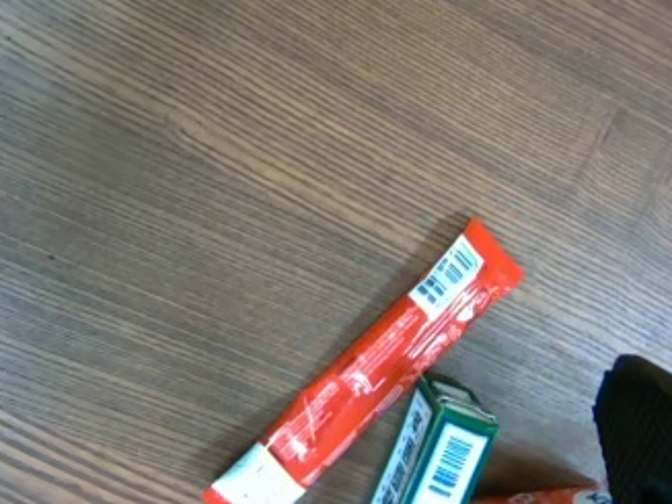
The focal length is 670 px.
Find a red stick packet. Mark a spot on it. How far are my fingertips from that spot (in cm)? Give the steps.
Where the fingertips would meet: pixel (263, 394), depth ≈ 9.5 cm
Red stick packet: pixel (253, 494), depth ≈ 26.1 cm
Forward = object depth - fingertip depth = 26.1 - 9.5 = 16.6 cm
Right of the fingertips ≈ -0.6 cm
Down from the fingertips ≈ 9.8 cm
Distance = √(forward² + right² + down²) = √(16.6² + (-0.6)² + 9.8²) = 19.3 cm
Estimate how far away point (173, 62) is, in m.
0.253
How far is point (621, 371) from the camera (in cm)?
9.1
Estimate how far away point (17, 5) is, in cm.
24.3
